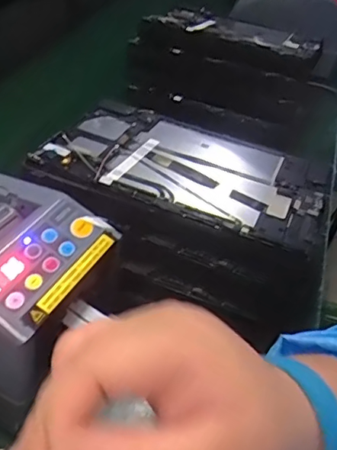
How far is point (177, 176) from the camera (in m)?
0.45
